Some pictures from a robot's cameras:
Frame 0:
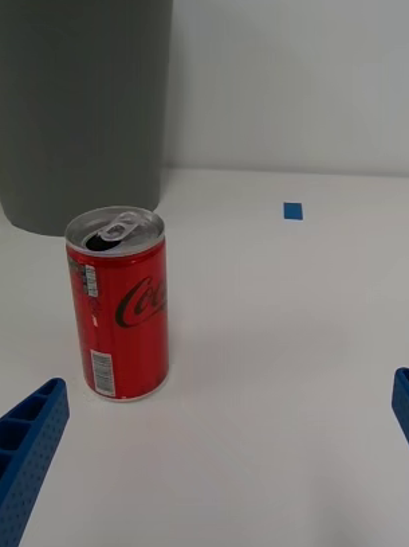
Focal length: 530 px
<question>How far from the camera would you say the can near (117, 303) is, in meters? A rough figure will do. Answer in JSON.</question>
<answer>{"result_m": 0.28}</answer>
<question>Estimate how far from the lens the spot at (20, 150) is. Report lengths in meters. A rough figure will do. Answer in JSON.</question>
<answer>{"result_m": 0.44}</answer>
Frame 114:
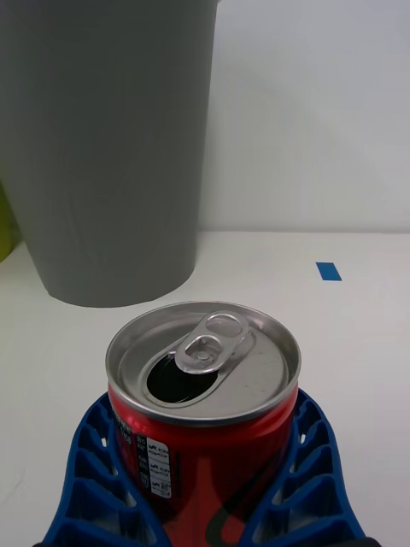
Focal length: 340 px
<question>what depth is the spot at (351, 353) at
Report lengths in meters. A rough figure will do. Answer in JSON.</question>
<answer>{"result_m": 0.24}</answer>
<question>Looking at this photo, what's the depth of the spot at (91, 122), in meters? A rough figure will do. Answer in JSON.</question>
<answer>{"result_m": 0.21}</answer>
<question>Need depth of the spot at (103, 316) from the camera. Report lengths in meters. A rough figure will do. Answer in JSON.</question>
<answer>{"result_m": 0.28}</answer>
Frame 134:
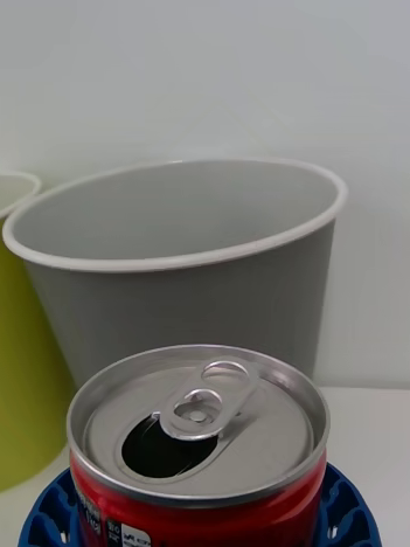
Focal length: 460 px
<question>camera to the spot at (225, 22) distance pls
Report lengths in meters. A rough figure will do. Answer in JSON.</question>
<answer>{"result_m": 0.34}</answer>
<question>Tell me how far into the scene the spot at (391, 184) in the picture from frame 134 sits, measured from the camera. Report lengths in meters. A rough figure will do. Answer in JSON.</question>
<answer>{"result_m": 0.37}</answer>
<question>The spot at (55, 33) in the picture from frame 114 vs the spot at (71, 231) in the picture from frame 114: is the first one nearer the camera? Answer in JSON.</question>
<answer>{"result": true}</answer>
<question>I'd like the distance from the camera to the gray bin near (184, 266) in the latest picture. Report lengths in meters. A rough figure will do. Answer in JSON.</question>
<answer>{"result_m": 0.21}</answer>
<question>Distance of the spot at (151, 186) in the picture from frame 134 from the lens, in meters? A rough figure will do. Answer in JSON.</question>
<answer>{"result_m": 0.39}</answer>
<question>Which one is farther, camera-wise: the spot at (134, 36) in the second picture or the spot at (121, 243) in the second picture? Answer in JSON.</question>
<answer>{"result": "spot at (121, 243) in the second picture"}</answer>
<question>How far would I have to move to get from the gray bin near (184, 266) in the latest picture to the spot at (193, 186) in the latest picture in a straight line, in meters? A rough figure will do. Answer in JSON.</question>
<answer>{"result_m": 0.19}</answer>
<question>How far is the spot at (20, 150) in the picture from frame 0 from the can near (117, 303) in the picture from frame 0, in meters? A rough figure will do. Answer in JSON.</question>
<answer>{"result_m": 0.23}</answer>
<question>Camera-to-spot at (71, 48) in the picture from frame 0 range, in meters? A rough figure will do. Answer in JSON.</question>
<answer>{"result_m": 0.39}</answer>
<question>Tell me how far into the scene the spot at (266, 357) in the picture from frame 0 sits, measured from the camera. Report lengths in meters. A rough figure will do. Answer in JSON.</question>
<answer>{"result_m": 0.35}</answer>
